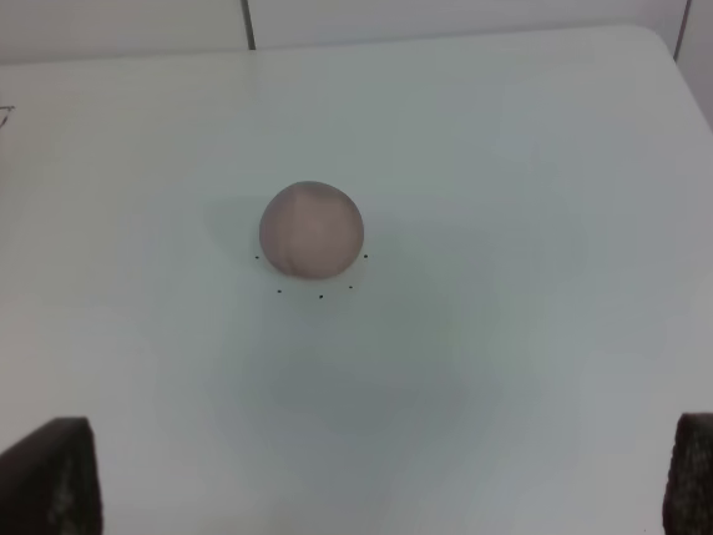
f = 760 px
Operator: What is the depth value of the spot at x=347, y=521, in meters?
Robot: About 0.388 m.
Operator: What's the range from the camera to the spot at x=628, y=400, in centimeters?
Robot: That's 43.1 cm.
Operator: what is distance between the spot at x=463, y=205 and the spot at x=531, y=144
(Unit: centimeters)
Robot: About 8.9 cm.
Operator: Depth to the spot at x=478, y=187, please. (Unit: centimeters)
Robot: Depth: 55.8 cm.
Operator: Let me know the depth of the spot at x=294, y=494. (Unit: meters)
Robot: The camera is 0.401 m from the spot at x=294, y=494.
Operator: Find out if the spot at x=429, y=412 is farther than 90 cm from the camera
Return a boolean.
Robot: false
